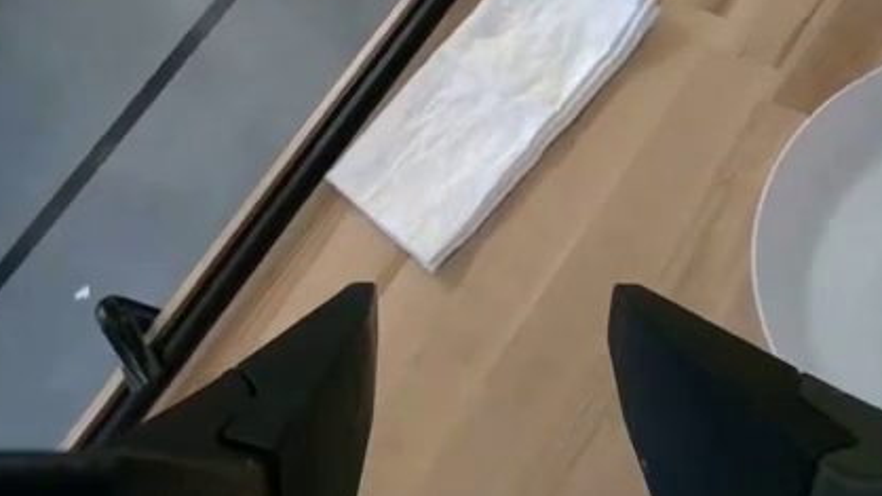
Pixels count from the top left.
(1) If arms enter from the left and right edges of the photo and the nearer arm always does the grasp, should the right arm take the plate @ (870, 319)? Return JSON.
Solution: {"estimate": "yes"}
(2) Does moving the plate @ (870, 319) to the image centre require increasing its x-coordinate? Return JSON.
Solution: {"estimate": "no"}
